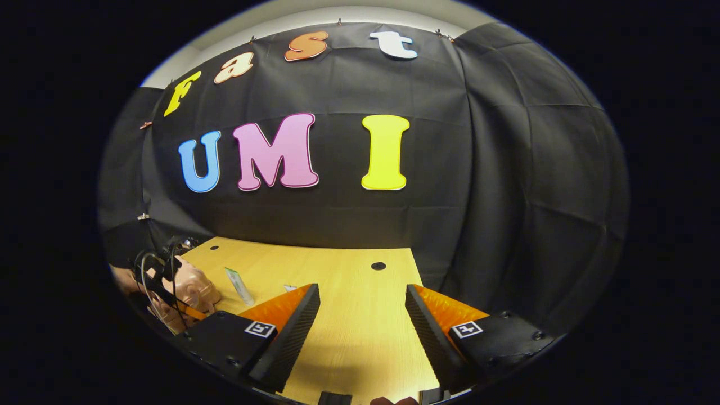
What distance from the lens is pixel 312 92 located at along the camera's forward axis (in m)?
0.505

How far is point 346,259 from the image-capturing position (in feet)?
2.224

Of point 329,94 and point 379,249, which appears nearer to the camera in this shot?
point 329,94

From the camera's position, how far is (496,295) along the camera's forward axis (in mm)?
524

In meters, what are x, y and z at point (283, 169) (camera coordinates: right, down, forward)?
(-0.280, -0.159, 0.598)

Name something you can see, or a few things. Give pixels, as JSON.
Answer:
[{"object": "suitcase", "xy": [188, 289]}]

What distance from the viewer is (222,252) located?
65.6 centimetres

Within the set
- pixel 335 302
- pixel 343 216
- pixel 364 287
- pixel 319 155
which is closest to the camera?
pixel 335 302

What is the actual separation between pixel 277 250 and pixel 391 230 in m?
0.513

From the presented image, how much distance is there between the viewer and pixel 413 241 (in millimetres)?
727

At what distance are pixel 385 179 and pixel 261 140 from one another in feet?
1.620

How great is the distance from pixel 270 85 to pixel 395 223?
0.819m

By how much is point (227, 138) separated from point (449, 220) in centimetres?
102.2

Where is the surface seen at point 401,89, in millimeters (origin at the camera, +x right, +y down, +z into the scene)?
(152, -494, 511)

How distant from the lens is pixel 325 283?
1.731 ft

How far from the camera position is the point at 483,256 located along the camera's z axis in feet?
1.968

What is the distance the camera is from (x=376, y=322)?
1.204 feet

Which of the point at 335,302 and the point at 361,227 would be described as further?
the point at 361,227
